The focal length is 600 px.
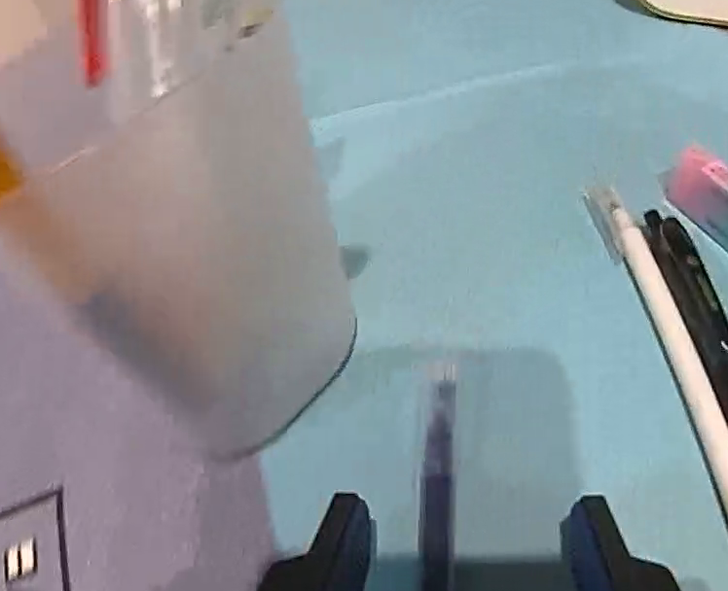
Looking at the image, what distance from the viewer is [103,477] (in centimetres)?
15.2

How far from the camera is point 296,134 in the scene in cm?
11.2

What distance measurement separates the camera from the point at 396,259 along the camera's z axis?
0.592 ft

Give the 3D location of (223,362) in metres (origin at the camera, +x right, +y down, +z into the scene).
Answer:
(-0.030, 0.014, 0.125)

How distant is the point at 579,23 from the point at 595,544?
249mm

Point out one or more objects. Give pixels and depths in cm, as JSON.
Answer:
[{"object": "teal mat", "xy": [522, 135], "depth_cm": 20.7}, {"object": "blue pen", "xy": [435, 552], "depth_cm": 12.6}, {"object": "frosted pen cup", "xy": [182, 252], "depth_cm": 10.0}]

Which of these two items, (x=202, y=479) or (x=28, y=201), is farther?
(x=202, y=479)

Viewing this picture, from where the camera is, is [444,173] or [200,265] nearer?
[200,265]

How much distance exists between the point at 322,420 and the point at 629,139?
0.148 m

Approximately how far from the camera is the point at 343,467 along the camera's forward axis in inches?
5.63

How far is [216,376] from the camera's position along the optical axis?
0.414 ft

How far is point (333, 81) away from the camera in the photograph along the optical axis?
0.813 feet

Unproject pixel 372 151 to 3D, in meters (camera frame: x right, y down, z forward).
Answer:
(0.002, -0.053, 0.214)

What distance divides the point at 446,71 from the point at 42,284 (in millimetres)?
195

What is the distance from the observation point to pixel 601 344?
0.151 meters

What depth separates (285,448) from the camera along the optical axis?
0.489ft

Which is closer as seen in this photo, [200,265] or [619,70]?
[200,265]

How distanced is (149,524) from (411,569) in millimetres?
70
